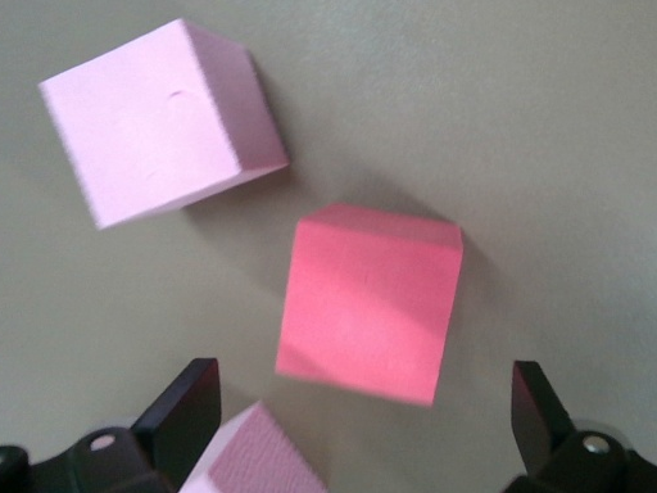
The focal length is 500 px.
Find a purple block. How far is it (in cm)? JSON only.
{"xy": [252, 464], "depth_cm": 22.5}
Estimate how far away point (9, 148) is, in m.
0.255
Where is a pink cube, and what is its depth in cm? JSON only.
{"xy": [166, 125], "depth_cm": 18.4}
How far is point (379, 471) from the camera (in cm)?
25.4
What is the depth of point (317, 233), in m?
0.177
